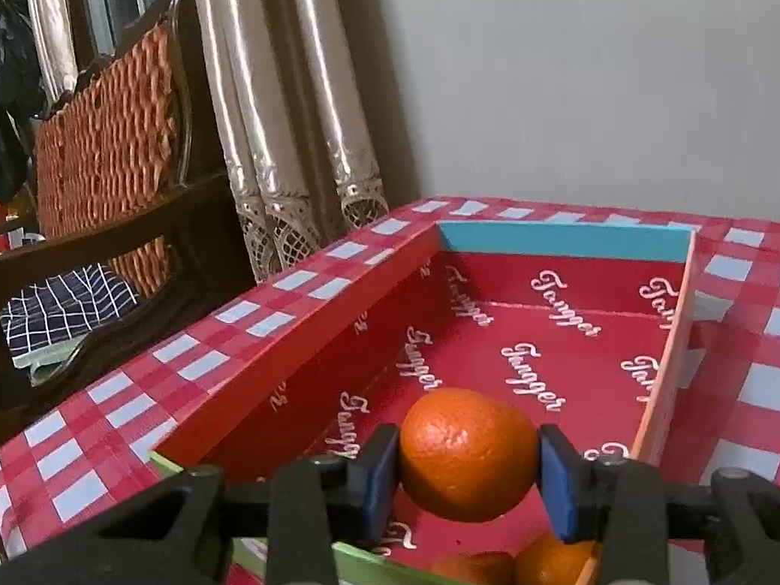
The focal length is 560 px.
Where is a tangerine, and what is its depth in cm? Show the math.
Pixel: (468, 450)
Edge pixels: (469, 390), (469, 521)
Span in the image = 521 − 390 = 131 px
True span ≈ 3.0 cm
Depth = focal length × true span / span in the image = 560 × 3.0 / 131 = 12.8 cm
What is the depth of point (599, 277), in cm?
32.0
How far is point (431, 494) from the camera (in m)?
0.119
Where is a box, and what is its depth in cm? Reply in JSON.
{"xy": [567, 321], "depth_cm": 32.5}
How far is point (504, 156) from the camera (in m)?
0.606
